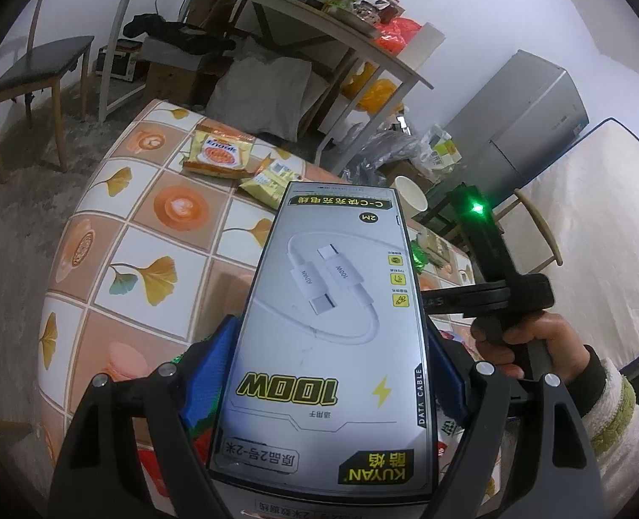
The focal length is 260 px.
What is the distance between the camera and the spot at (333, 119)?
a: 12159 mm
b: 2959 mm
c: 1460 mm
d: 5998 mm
c
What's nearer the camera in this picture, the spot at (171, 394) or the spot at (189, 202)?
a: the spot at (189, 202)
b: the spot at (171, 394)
b
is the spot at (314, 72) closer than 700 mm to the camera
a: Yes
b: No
b
